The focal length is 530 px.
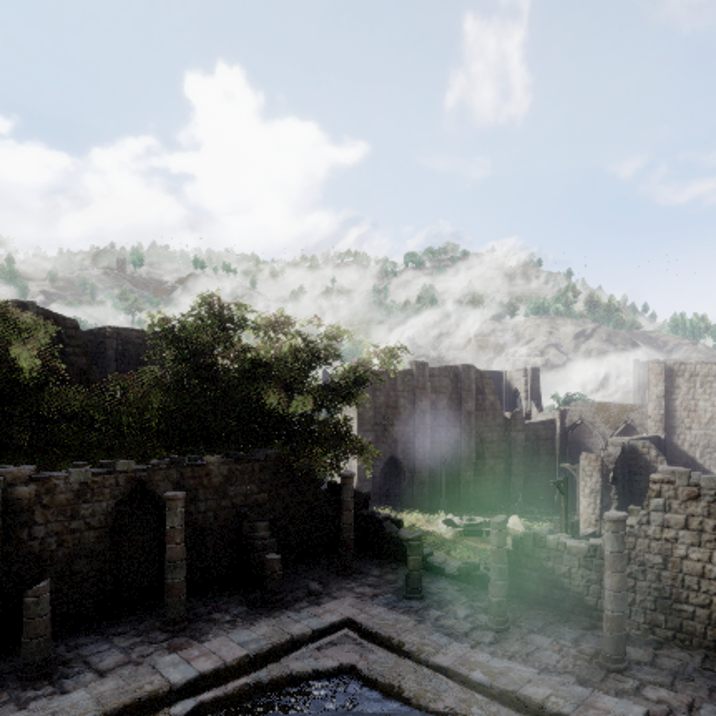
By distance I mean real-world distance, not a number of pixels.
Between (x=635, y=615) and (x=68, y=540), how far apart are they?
17104 millimetres

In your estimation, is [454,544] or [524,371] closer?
[454,544]

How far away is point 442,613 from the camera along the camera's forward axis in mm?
16725

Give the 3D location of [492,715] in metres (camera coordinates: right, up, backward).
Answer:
(3.14, -8.32, -11.79)

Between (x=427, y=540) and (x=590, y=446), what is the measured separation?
72.4ft

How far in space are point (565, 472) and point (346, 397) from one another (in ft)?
101

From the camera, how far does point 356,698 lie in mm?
12590

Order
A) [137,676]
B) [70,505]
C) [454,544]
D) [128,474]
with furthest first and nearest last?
1. [454,544]
2. [128,474]
3. [70,505]
4. [137,676]

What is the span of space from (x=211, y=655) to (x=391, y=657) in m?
4.79

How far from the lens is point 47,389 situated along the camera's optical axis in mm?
20723

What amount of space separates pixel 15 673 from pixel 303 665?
707cm

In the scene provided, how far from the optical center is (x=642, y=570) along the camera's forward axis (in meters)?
15.1

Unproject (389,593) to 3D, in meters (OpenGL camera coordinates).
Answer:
(1.18, -8.49, -18.59)

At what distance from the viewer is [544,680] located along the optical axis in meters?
12.1

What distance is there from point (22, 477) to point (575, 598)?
17052 mm

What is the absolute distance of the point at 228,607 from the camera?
1752cm

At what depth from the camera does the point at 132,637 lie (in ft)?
50.4

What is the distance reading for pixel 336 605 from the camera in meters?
16.8

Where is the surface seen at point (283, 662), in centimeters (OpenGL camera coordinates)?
(-198, -830, -1427)

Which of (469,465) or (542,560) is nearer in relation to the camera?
(542,560)

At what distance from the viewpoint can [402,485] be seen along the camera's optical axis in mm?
43776

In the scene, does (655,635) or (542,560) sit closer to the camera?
(655,635)

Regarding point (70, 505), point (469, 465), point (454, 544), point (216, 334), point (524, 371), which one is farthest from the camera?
point (524, 371)
